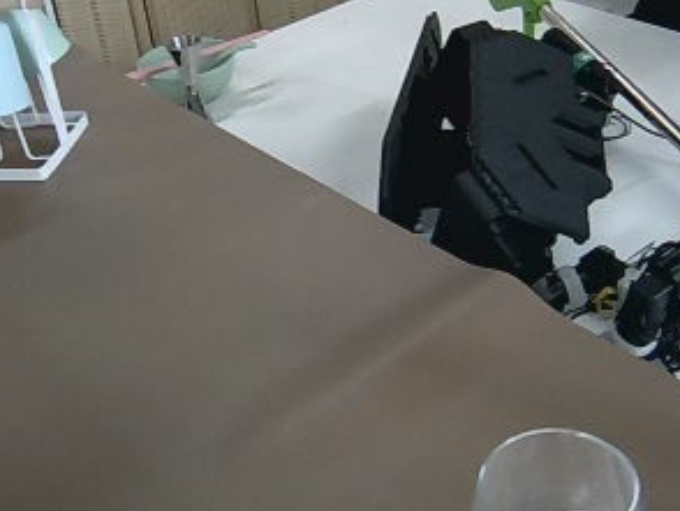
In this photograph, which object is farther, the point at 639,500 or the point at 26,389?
the point at 26,389

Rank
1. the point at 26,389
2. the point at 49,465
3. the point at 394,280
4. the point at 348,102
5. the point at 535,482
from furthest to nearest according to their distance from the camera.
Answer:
the point at 348,102
the point at 394,280
the point at 26,389
the point at 49,465
the point at 535,482

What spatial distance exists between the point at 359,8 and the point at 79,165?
719mm

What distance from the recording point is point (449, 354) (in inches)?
31.70

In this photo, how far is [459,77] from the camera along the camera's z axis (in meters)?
1.080

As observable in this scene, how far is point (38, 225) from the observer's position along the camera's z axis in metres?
1.031

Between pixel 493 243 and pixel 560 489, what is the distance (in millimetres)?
518

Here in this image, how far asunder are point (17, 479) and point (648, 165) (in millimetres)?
783

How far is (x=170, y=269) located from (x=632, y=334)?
0.399m

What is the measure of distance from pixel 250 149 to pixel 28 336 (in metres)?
0.339

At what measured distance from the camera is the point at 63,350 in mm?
861

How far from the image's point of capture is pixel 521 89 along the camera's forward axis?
1047mm

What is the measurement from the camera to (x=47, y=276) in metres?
0.955

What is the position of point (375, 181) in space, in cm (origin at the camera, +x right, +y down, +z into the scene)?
(4.1, -8.6, 124.1)

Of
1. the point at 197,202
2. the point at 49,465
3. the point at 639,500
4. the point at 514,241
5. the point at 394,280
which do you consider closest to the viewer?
the point at 639,500

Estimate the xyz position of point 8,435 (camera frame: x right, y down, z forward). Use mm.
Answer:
(-244, 132, 782)

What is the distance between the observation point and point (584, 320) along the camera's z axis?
993 mm

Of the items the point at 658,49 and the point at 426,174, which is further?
the point at 658,49

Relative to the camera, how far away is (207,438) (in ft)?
2.488

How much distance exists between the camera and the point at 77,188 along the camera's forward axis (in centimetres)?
108.5

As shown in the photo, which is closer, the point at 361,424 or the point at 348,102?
the point at 361,424

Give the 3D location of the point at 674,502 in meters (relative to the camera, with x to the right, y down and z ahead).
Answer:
(0.207, 0.153, 0.667)

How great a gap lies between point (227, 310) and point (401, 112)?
299 mm
